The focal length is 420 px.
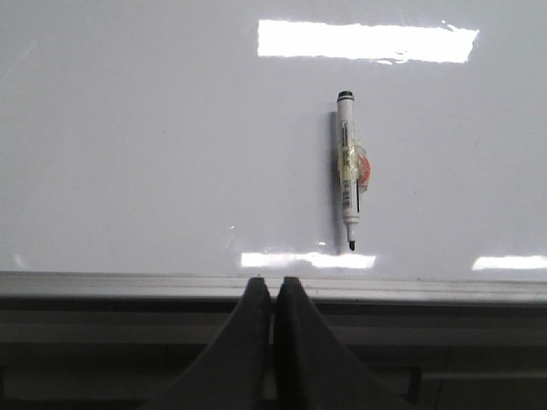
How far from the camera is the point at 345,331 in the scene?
14.73 inches

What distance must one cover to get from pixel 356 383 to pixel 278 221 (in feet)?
0.945

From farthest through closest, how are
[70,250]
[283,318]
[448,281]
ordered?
[448,281]
[70,250]
[283,318]

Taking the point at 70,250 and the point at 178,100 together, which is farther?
the point at 178,100

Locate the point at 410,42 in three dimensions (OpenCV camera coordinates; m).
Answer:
(0.133, -0.142, 0.413)

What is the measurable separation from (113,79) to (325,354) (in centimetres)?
34.7

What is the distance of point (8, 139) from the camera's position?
1.120ft

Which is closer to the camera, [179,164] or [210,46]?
[179,164]

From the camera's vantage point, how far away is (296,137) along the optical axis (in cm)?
37.6

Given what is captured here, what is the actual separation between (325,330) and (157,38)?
0.355m

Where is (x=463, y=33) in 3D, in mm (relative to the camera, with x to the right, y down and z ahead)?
(188, -153, 422)

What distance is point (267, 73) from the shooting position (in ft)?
1.270

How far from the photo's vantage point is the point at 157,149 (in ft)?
1.170

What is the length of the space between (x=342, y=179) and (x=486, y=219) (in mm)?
141

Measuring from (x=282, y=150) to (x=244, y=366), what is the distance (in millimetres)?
306

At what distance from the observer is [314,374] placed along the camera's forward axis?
70 millimetres

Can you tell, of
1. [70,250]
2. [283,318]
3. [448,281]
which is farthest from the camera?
[448,281]

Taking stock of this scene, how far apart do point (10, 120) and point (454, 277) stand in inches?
15.42

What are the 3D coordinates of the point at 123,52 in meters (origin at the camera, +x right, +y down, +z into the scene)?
(-0.132, -0.119, 0.372)

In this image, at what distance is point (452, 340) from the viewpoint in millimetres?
397

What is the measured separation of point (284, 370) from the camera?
91 millimetres

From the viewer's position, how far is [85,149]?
1.142 ft

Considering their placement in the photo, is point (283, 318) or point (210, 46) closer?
point (283, 318)
